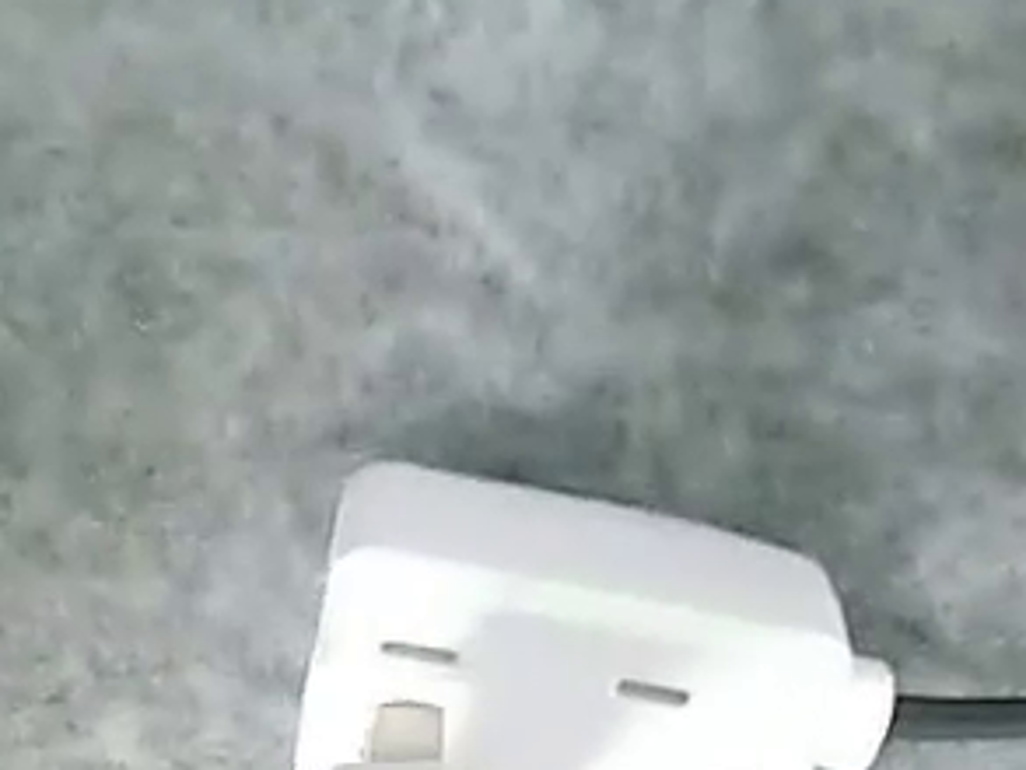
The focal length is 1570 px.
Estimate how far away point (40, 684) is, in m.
0.165
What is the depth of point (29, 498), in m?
0.154
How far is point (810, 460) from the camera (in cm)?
15.3
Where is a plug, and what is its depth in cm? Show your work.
Pixel: (642, 680)
Edge pixels: (322, 615), (882, 739)
Span in pixels = √((882 - 322)² + (739 - 615)²) = 574 px
Actual span ≈ 5.5 cm
Depth = focal length × actual span / span in pixels = 1570 × 5.5 / 574 = 15.0 cm
